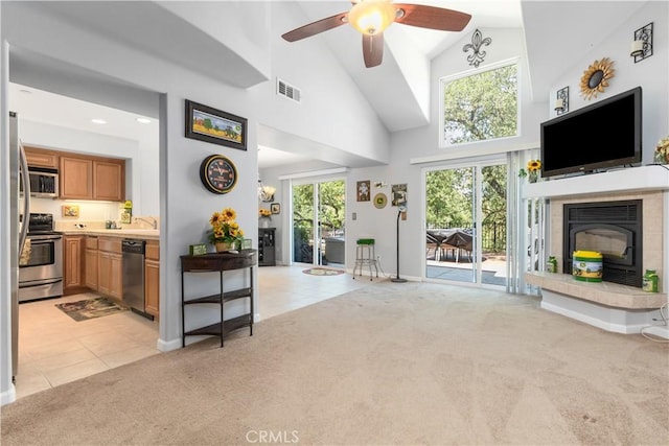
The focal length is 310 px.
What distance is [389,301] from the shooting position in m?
4.26

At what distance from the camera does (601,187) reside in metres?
3.23

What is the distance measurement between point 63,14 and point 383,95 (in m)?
4.11

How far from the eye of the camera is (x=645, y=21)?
314 centimetres

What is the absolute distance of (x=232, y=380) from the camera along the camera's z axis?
2.12 metres

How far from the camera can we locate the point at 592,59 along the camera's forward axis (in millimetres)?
3695

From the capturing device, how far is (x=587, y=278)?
3.46 m

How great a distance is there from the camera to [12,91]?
3.47 metres

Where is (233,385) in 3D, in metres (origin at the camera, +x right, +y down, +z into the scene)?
(-0.66, 1.06, 2.05)

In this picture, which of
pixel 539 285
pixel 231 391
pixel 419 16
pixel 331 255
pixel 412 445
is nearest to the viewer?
pixel 412 445

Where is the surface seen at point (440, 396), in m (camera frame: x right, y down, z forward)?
(0.65, 1.07, 1.93)

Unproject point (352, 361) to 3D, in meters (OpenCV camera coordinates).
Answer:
(0.14, 1.07, 2.42)

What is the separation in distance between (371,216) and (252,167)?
11.1 feet

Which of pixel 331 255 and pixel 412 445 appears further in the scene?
pixel 331 255

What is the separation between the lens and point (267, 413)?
176cm

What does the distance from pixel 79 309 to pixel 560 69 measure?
6.64 metres

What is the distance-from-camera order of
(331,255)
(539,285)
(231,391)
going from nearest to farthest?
(231,391) < (539,285) < (331,255)

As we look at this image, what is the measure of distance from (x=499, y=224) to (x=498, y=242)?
0.30m

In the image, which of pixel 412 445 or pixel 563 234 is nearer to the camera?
pixel 412 445

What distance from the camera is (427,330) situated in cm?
311

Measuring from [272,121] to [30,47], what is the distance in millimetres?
2016

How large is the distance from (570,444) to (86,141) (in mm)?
6388
